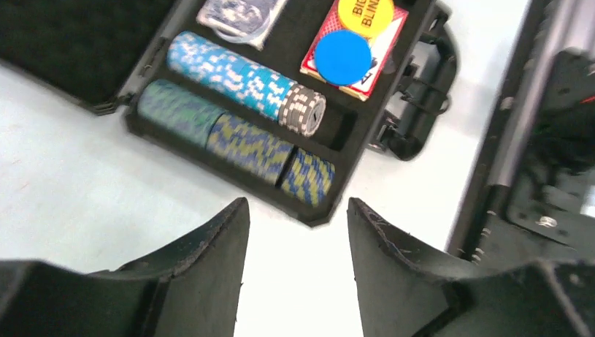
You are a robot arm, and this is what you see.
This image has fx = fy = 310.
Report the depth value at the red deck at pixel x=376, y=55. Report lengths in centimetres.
Around 27.5 centimetres
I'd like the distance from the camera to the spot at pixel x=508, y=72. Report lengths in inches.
Around 13.3 inches
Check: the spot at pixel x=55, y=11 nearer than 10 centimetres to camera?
No
